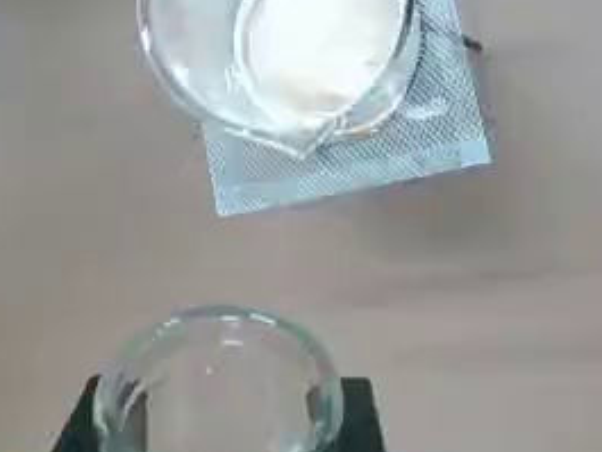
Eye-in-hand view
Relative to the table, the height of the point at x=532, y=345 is 0.0 inches.
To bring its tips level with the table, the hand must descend 14.6 inches.
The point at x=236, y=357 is 15.4 inches above the table.
